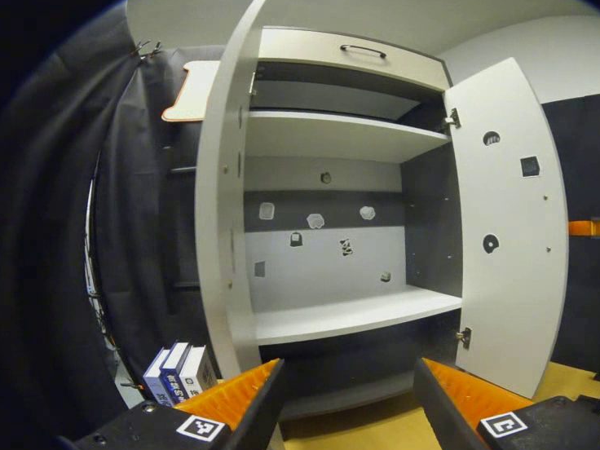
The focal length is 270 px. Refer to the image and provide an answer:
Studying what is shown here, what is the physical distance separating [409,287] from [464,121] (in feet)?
1.825

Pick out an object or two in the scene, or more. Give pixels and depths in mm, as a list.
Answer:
- cabinet [350,196]: 741 mm
- shelves [350,311]: 517 mm

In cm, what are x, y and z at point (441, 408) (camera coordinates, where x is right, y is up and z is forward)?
(5.6, -8.7, 7.1)

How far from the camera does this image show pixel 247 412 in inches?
3.20

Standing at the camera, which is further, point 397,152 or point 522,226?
point 397,152

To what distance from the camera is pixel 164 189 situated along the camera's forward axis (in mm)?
684

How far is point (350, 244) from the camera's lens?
72.4 centimetres

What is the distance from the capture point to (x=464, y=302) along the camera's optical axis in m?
0.478

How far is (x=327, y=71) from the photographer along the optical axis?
500 millimetres

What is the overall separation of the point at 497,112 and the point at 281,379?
60.5cm

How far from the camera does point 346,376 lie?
0.524 m

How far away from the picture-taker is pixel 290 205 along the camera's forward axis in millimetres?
705

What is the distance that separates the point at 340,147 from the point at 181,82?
608 millimetres

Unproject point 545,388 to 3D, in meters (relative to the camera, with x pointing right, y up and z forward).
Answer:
(0.636, -0.489, 0.313)

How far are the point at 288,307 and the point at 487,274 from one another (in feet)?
1.502

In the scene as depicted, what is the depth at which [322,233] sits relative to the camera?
71.2cm

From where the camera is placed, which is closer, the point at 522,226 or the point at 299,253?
the point at 522,226

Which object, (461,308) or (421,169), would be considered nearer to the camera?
(461,308)
